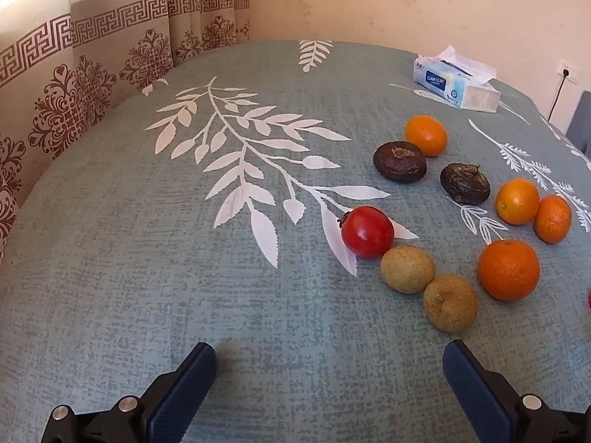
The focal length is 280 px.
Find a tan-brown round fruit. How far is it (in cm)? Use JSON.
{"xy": [406, 268], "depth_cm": 13.4}
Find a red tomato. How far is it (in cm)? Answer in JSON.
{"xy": [366, 227], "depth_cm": 14.5}
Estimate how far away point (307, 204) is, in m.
0.180
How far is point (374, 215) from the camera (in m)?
0.149
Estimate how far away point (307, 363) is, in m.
0.117
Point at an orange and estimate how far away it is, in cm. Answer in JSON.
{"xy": [508, 270], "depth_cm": 13.0}
